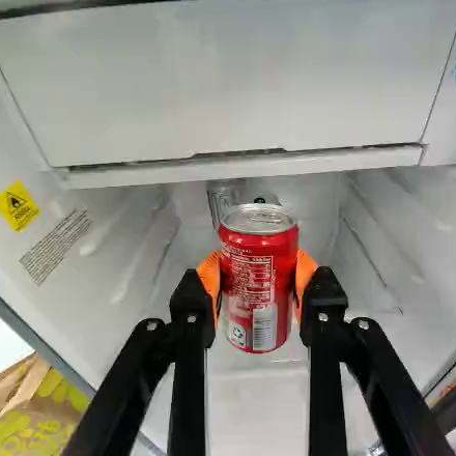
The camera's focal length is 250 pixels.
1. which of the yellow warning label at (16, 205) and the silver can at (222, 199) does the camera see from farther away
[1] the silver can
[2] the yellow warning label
[1] the silver can
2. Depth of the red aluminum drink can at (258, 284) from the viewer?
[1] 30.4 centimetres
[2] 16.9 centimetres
[2] 16.9 centimetres
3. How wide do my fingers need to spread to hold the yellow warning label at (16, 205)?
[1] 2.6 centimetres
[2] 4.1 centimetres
[1] 2.6 centimetres
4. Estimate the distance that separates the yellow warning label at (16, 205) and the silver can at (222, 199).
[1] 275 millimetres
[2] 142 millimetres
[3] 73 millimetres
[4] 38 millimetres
[1] 275 millimetres
